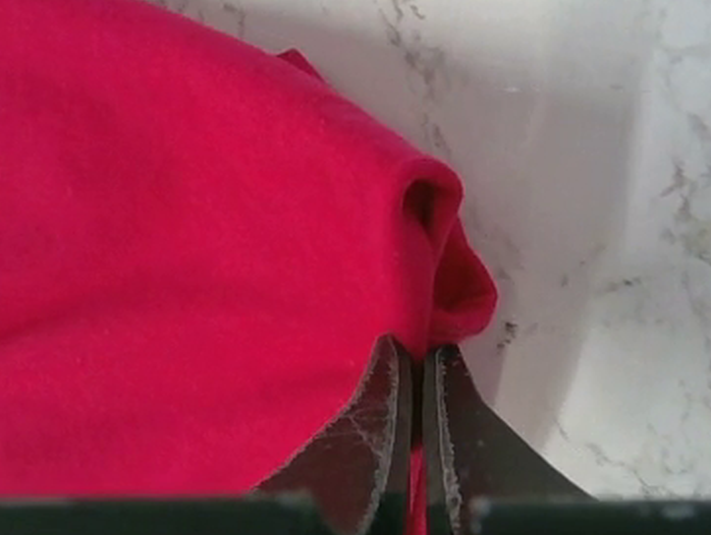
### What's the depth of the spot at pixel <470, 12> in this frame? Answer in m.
0.160

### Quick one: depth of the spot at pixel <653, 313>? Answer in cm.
15.4

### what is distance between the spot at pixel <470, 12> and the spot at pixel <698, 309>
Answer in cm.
7.8

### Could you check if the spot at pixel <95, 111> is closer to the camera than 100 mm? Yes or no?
No.

